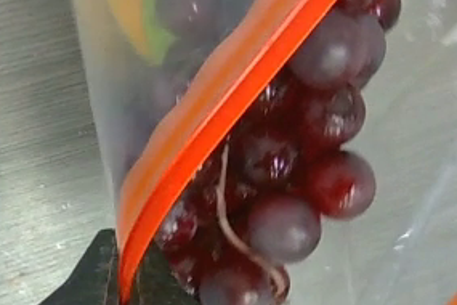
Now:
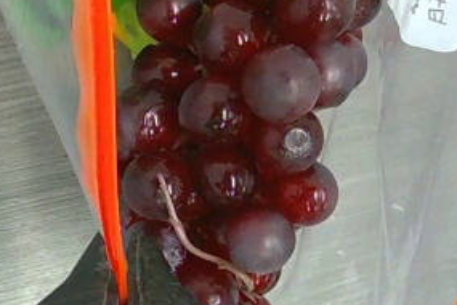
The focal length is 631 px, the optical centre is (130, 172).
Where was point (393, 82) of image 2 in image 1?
hidden
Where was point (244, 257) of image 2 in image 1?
moved
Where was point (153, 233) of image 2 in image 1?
moved
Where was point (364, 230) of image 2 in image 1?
hidden
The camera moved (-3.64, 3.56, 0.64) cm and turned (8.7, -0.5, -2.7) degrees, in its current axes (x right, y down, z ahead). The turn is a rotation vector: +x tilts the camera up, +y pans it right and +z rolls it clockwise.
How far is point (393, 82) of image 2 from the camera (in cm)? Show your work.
Match in image 1: hidden, so can't triangulate
Depth ≈ 38.7 cm
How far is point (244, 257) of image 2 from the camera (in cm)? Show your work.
Match in image 1: it moved, so can't triangulate
Depth ≈ 17.7 cm
